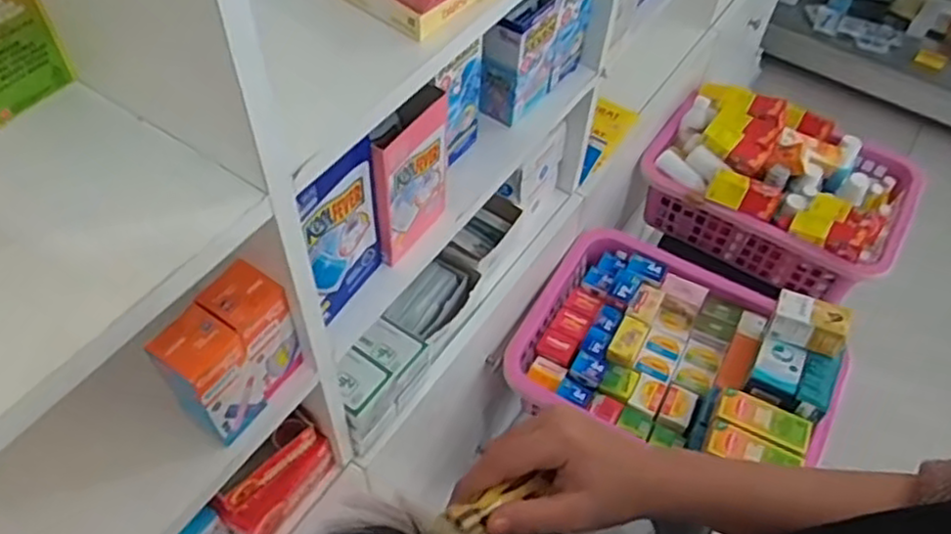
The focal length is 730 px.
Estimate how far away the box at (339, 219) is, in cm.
59.1
